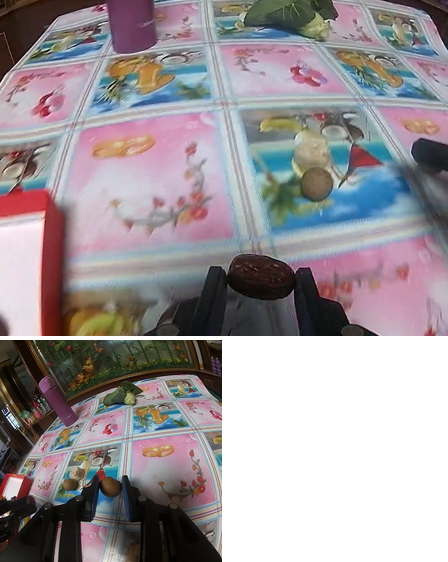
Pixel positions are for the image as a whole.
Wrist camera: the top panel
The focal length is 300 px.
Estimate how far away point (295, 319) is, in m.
0.15
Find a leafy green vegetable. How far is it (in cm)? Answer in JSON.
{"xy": [292, 7], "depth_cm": 36.1}
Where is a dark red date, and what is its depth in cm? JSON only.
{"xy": [261, 284], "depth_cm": 11.6}
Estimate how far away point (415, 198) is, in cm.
21.5
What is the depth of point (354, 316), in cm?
15.5
